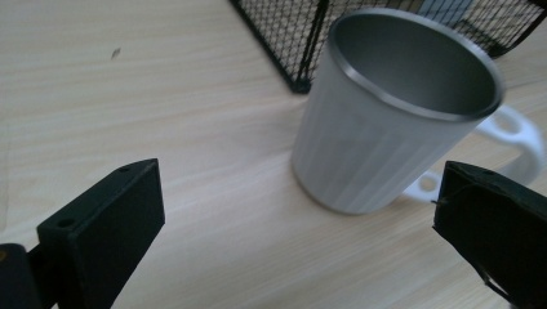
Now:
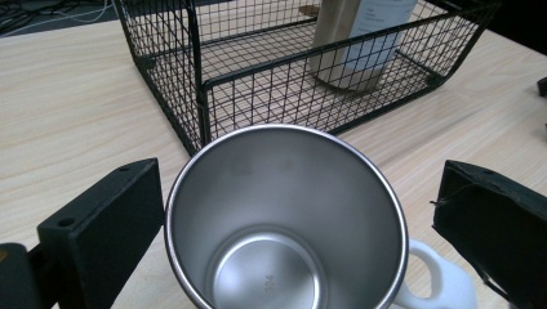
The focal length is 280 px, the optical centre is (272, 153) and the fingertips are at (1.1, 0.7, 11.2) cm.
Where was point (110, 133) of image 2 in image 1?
[207, 42]
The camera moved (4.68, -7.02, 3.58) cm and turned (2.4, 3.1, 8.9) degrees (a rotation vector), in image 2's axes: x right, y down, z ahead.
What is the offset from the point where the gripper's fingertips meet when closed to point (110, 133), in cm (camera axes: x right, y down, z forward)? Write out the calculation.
Match in image 1: (207, 42)
Lens distortion: small
Corrected for the turn = (207, 42) rotated by (-2.4, -3.1, -8.9) degrees = (176, 66)
Shift in y = 66 − 133 = -67 px
Pixels from centre = 66 − 153 = -87 px
Depth = (focal length × move down − pixels from centre × move ahead) ÷ shift = (280 × (-7.02) − (-87) × 3.58) ÷ (-67) = (-1965.6 − (-311.46)) ÷ (-67) = -1654.14 ÷ (-67) = 24.7 cm
Right of the camera ≈ -14.4 cm
Down from the camera ≈ -1.9 cm
From the fingertips = (right, down, depth) − fingertips = (-14.4, -1.9, 24.7) − (1.1, 0.7, 11.2) = (-15.5, -2.6, 13.5) cm
Would the fingertips close on that exact spot? no
